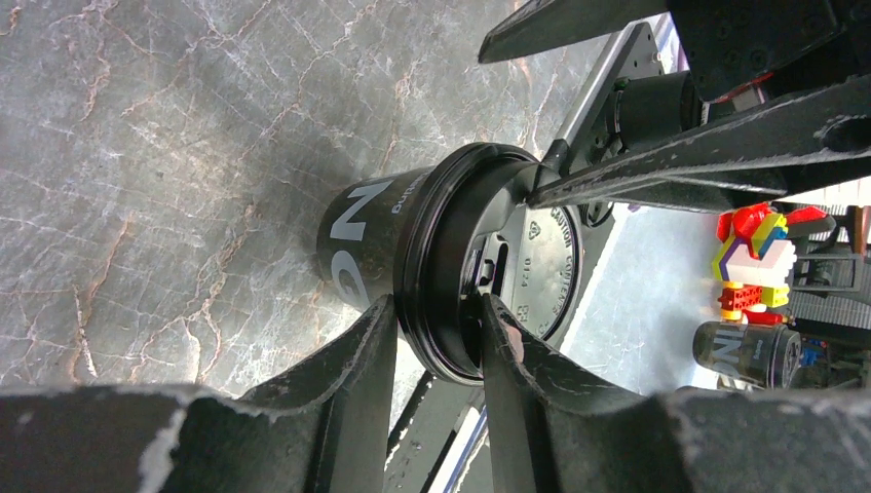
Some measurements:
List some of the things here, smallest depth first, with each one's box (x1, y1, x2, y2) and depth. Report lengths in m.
colorful toy block: [761, 283, 790, 308], 0.651 m
colorful toy block: [718, 285, 762, 321], 0.654 m

